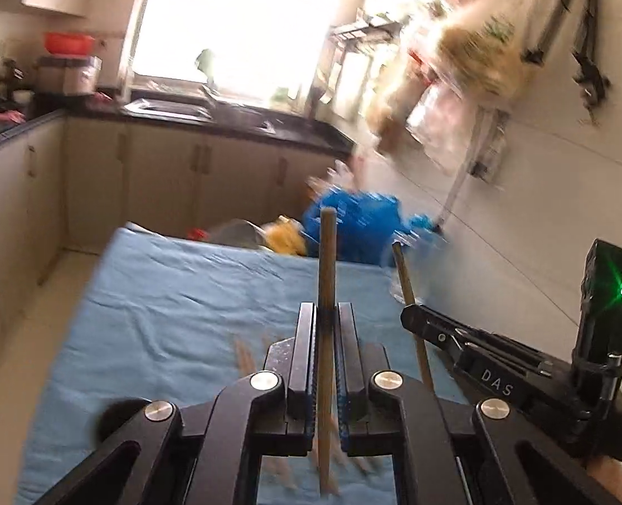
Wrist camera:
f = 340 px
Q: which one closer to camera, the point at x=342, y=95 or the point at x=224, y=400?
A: The point at x=224, y=400
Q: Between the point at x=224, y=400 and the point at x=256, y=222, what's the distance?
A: 5.5 feet
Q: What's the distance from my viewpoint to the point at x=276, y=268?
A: 2.3 feet
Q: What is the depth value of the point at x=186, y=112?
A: 5.2 feet
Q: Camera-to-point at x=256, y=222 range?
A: 5.7 feet
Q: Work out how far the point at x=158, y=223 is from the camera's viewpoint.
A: 5.4 feet
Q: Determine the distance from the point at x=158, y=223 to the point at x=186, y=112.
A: 1.9 feet
